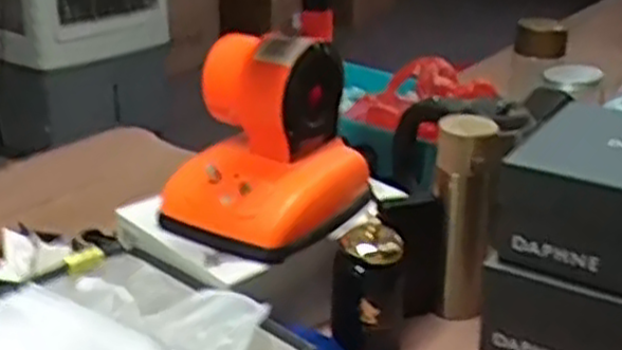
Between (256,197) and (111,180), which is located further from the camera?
(111,180)

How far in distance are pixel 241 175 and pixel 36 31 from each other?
1969mm

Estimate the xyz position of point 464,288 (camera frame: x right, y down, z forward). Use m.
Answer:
(0.177, 0.130, 0.949)

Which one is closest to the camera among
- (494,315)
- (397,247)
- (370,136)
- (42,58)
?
(494,315)

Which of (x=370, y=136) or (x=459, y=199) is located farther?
(x=370, y=136)

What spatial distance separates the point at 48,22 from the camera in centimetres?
265.3

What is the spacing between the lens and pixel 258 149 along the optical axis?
3.106 ft

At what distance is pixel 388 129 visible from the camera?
1110 millimetres

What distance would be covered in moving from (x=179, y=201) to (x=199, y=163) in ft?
0.16

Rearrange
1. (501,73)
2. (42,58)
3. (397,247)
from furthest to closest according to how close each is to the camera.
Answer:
(42,58) → (501,73) → (397,247)

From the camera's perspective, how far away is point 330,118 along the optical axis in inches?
37.60

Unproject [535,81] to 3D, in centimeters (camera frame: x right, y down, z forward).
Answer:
(33.1, -13.7, 121.9)

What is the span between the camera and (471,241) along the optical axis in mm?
937

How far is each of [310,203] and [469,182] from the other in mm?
175

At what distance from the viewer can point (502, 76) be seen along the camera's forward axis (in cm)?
136.5

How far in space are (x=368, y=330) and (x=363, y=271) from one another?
6.9 cm

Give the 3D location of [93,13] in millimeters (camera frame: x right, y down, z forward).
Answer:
(-722, -538, 2791)

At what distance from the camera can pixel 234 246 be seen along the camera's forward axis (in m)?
0.89

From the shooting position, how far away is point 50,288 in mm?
881

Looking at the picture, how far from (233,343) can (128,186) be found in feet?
2.38

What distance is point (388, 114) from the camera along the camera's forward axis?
3.683ft

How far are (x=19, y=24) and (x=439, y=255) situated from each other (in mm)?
2084

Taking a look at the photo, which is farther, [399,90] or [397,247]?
[399,90]
